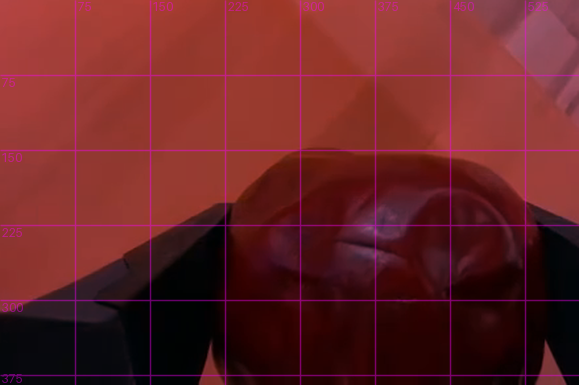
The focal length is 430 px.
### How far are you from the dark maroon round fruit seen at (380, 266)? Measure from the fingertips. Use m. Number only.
0.038

